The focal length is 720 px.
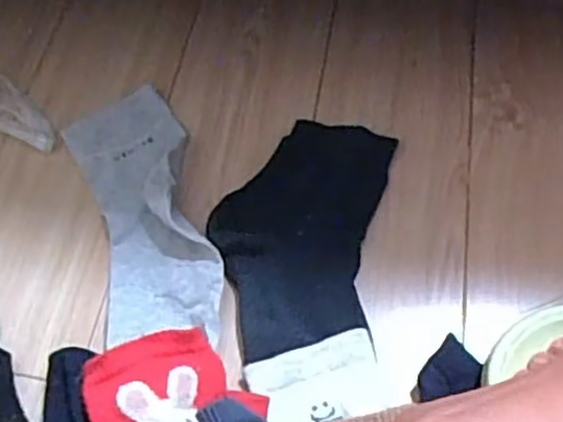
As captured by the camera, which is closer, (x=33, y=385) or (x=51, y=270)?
(x=33, y=385)

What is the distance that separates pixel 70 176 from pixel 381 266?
24.7cm

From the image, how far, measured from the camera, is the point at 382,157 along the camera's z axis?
0.555 metres

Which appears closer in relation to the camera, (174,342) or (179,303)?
(174,342)

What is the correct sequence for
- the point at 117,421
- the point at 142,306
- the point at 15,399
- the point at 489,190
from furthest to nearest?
the point at 489,190
the point at 142,306
the point at 15,399
the point at 117,421

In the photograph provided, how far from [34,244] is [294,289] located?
196mm

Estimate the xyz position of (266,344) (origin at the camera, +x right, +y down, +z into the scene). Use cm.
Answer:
(-1.0, 8.7, 47.1)

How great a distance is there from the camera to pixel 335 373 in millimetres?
458

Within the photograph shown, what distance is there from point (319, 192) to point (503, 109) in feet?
0.574

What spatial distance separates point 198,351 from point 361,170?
196mm

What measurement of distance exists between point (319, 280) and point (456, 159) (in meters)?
0.149

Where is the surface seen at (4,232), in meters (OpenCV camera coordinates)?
(-0.209, 0.016, 0.536)

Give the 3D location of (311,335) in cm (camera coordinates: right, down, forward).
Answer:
(2.0, 8.2, 47.4)

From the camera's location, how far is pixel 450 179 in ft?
1.792

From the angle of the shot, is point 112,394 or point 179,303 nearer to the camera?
point 112,394

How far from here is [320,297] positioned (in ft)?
1.614

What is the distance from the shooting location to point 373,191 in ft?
1.764

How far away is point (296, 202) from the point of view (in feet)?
1.738

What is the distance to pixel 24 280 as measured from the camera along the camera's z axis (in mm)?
510

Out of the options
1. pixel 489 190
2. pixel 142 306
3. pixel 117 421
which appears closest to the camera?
pixel 117 421

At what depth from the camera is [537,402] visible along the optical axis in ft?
0.721

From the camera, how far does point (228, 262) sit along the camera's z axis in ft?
1.645

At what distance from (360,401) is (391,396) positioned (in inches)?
0.81
